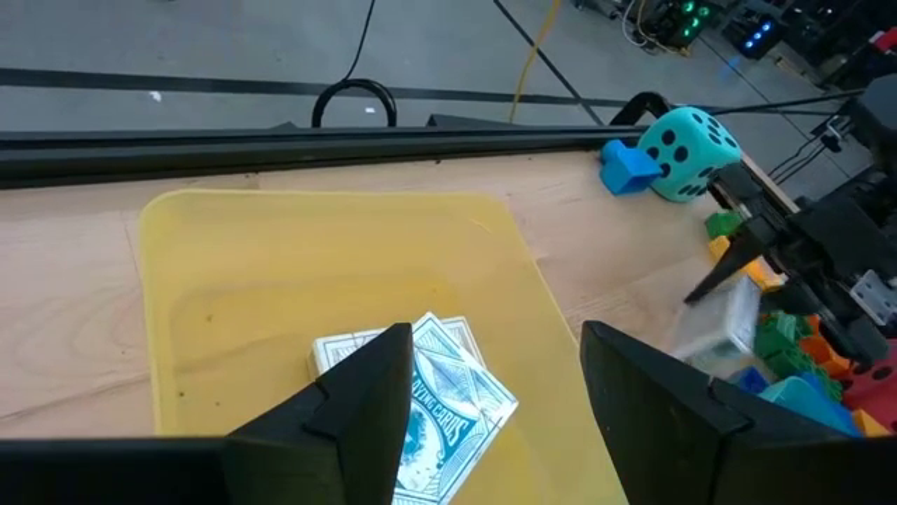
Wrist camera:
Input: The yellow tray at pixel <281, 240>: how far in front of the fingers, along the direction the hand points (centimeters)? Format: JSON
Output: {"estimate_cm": 12.5}
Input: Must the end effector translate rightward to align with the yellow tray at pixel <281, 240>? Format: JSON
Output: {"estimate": false}
